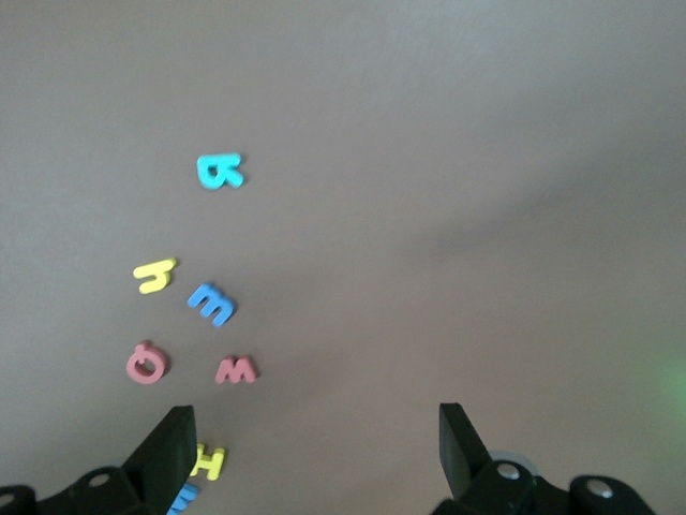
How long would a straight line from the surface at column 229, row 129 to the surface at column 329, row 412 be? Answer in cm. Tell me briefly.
Just about 27.5 cm.
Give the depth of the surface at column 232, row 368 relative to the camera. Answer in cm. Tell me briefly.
Roughly 37.6 cm from the viewpoint.
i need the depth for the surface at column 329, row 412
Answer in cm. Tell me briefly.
I'd say 40.4 cm.
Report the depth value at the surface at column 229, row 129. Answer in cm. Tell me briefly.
Somewhere near 33.5 cm.
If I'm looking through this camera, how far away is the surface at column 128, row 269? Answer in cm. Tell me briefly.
35.5 cm from the camera.
